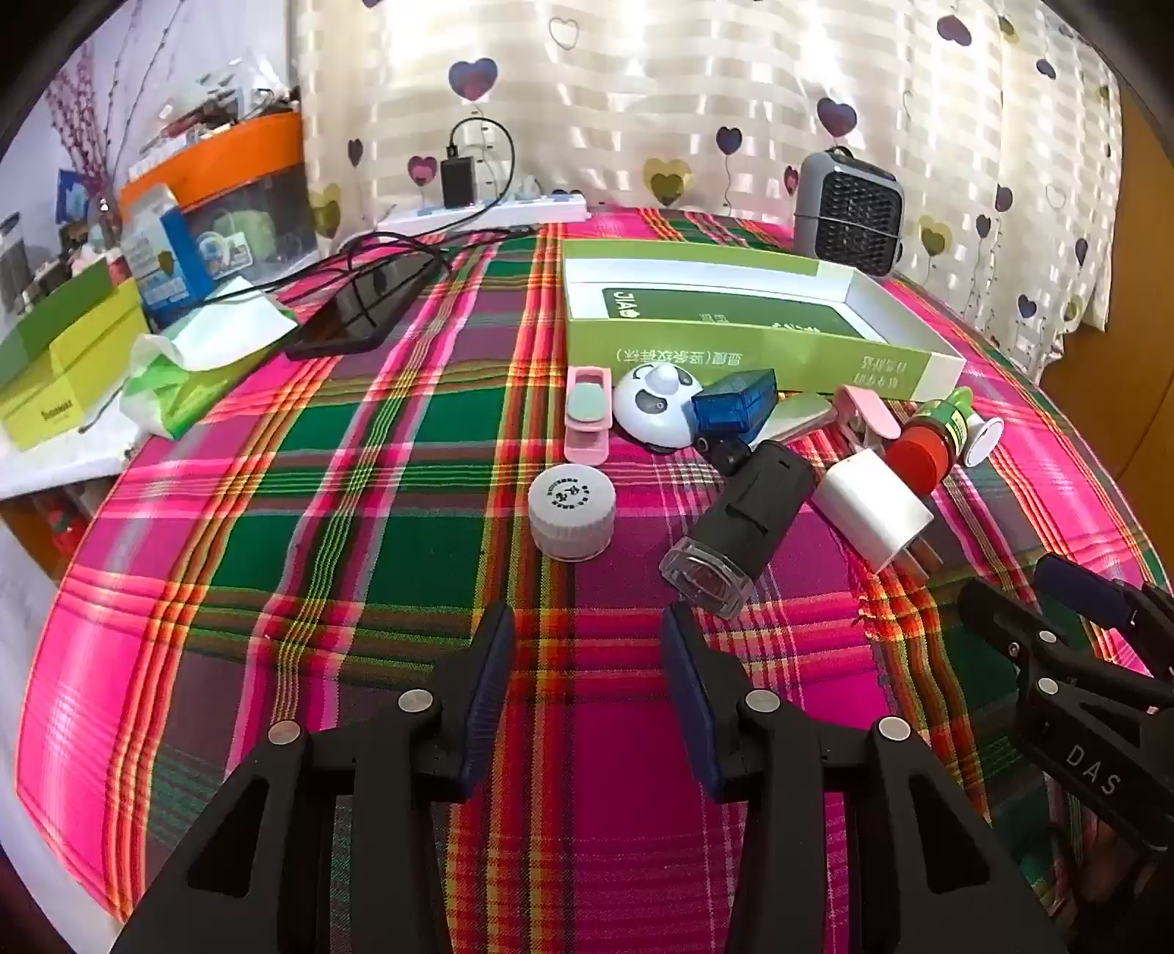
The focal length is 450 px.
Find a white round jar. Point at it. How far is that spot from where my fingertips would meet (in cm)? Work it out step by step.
Where the fingertips would meet: pixel (585, 617), depth ≈ 13.1 cm
White round jar: pixel (572, 514), depth ≈ 13.2 cm
Forward = object depth − fingertip depth = 13.2 − 13.1 = 0.1 cm
Right of the fingertips ≈ -0.4 cm
Down from the fingertips ≈ -3.0 cm
Total distance = √(forward² + right² + down²) = √(0.1² + (-0.4)² + (-3.0)²) = 3.0 cm
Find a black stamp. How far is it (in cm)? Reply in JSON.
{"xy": [739, 528], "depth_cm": 12.6}
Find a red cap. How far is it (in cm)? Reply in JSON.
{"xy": [929, 442], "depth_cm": 14.5}
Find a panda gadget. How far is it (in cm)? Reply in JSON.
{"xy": [654, 406], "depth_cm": 17.2}
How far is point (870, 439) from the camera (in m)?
0.168
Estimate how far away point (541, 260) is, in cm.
34.1
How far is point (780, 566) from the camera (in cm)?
14.0
